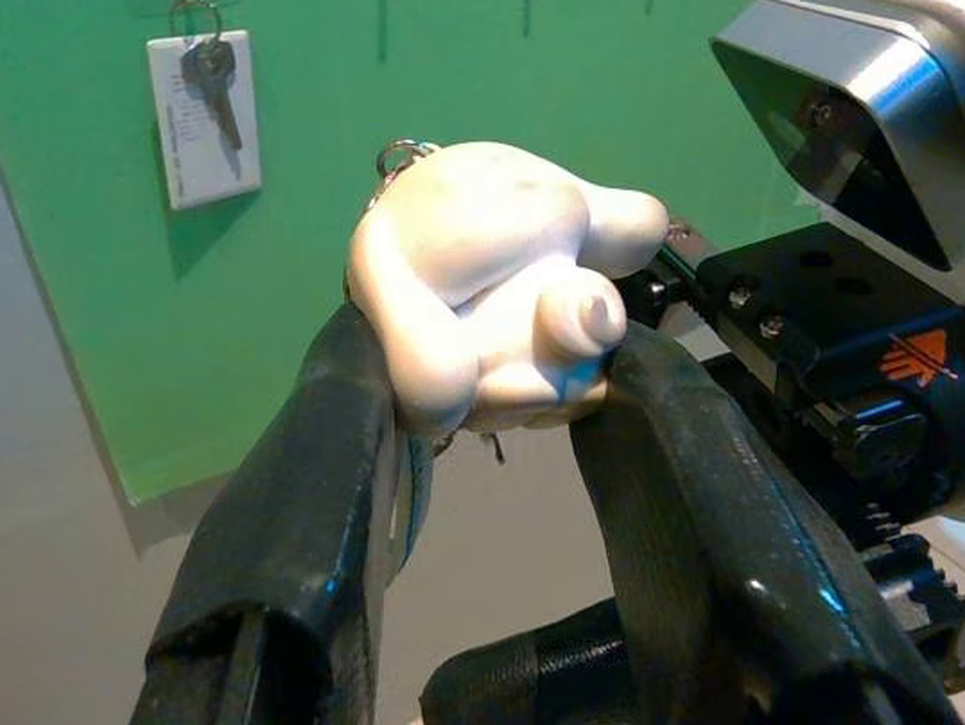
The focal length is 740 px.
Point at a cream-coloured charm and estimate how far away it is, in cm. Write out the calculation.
Pixel: (485, 259)
Endpoints: (350, 248), (617, 344)
Size in pixels = sqrt((617 - 350)**2 + (344 - 248)**2) = 284 px
Physical size ~ 3.5 cm
Depth = focal length * physical size / size in pixels = 740 * 3.5 / 284 = 9.1 cm
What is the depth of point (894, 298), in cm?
12.0
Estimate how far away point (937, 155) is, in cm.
9.2
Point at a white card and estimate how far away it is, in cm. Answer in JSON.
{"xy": [205, 169], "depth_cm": 37.7}
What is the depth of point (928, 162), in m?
0.093
